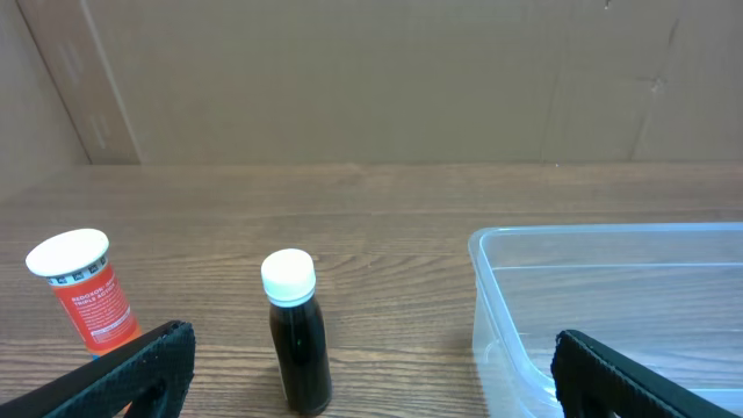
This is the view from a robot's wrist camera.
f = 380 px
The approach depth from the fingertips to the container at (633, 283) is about 6 inches.
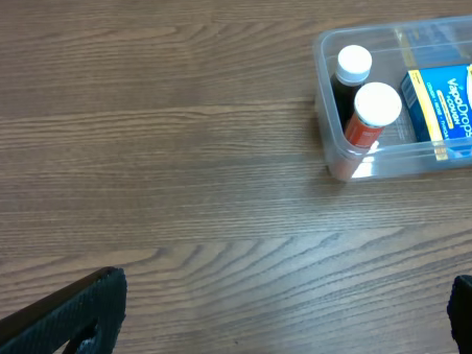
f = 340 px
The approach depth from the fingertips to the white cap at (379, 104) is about 7 inches.
